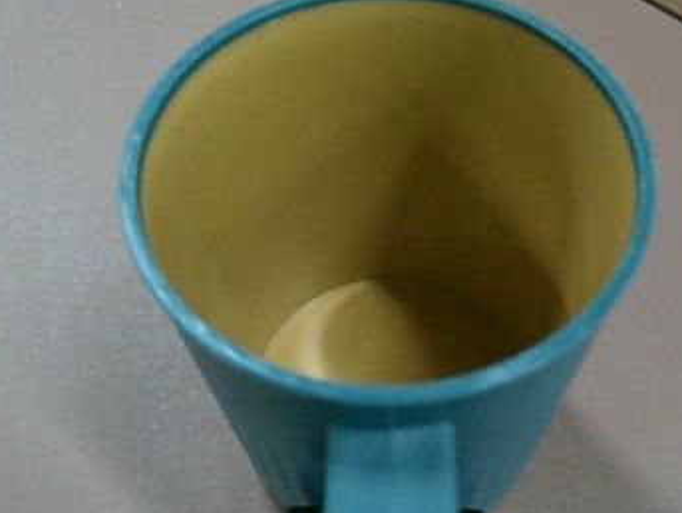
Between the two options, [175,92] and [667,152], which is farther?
[667,152]

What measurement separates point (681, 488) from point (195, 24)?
8.82 inches

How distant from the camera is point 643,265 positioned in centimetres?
22.0

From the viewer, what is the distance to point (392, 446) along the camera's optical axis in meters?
0.098

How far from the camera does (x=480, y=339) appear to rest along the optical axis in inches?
8.01

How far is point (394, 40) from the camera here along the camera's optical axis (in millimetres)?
145

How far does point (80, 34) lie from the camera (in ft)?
0.948

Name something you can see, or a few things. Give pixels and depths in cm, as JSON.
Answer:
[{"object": "cup", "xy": [384, 203], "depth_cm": 18.5}]

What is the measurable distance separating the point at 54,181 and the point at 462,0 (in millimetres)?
159

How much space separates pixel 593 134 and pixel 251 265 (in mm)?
79

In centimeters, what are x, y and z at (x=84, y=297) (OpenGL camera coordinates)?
(-7.1, -1.2, -22.5)

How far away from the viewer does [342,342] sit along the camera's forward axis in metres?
0.205

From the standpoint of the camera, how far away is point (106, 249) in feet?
0.768

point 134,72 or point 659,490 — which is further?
point 134,72

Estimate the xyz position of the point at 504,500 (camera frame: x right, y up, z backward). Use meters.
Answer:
(0.040, -0.060, -0.184)

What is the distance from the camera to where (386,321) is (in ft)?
0.683

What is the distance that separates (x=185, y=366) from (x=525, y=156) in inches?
4.29
